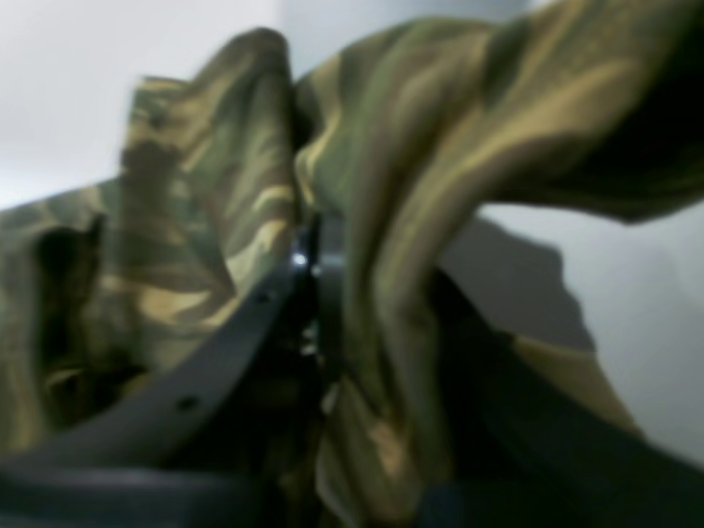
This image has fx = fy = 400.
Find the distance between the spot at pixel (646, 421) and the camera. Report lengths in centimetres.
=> It's about 14.1 centimetres away.
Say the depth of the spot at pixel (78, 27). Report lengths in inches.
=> 11.4 inches.
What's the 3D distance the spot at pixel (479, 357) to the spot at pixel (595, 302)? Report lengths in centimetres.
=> It's about 10.6 centimetres.
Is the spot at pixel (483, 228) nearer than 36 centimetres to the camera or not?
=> yes
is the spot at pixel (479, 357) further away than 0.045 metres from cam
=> yes
